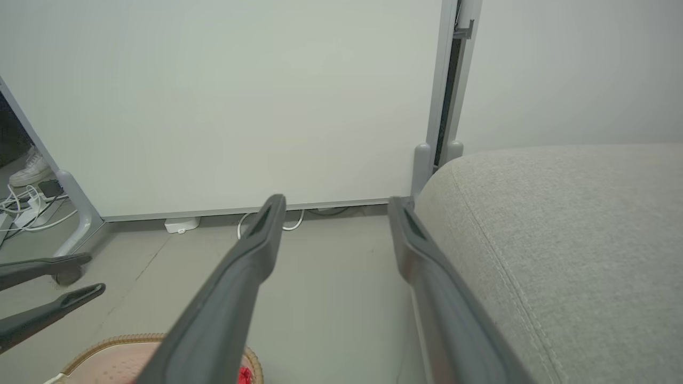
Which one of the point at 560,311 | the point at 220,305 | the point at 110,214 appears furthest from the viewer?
the point at 110,214

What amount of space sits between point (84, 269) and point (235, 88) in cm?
66.9

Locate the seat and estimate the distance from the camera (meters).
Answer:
(577,229), 0.219 meters

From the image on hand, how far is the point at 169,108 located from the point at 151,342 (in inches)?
18.64

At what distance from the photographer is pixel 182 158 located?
0.66 meters

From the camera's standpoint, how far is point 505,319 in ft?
0.64

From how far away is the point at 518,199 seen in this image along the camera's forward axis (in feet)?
0.89

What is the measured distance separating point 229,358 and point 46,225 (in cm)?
130.4

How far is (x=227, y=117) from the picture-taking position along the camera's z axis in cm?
59.8

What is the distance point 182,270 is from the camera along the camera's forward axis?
67.4 cm

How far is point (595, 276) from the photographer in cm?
18.2

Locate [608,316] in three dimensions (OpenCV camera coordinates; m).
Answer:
(0.176, 0.083, 0.160)

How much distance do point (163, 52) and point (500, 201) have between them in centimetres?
65.2

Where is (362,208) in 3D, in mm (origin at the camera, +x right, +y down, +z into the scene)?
(74, 60, 836)

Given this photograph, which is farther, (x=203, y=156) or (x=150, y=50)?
(x=203, y=156)

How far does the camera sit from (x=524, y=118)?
2.001ft

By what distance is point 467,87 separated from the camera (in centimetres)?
57.0

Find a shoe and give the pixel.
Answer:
(32, 171)
